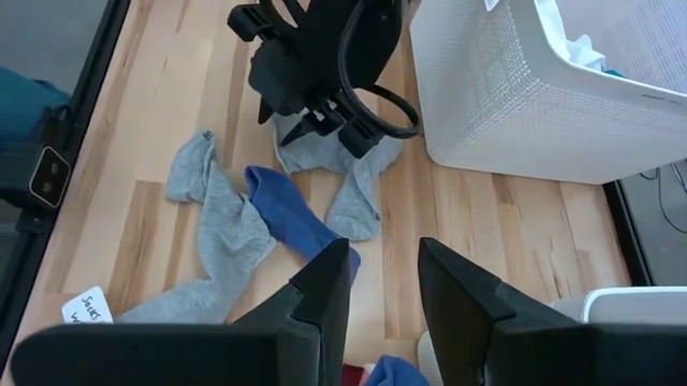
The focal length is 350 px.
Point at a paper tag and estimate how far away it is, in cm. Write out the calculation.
Location: (84, 310)
Endpoints: (63, 306), (106, 304)
Size in pixels = √((106 - 63)² + (306 - 304)²) = 43 px
Actual size ≈ 3.4 cm
Depth = focal length · actual size / size in pixels = 350 · 3.4 / 43 = 27.7 cm
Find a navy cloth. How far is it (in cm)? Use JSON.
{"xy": [397, 368], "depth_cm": 28.7}
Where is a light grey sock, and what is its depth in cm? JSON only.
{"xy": [237, 242], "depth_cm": 33.5}
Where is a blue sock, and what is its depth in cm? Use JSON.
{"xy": [296, 226], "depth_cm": 35.2}
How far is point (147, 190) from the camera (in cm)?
34.4
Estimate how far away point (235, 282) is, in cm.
32.0
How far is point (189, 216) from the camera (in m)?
0.348
